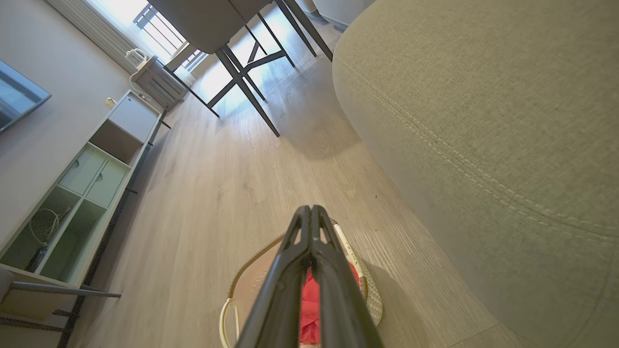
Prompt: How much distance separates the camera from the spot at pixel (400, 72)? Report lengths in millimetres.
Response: 278 millimetres

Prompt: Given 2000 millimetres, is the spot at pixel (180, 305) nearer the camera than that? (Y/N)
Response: Y

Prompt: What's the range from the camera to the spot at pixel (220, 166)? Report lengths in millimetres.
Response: 1320 millimetres

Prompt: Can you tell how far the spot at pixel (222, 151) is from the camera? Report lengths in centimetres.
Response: 141.7 centimetres

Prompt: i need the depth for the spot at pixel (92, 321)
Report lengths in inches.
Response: 48.3 inches

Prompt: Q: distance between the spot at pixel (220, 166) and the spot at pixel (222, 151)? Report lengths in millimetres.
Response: 134 millimetres

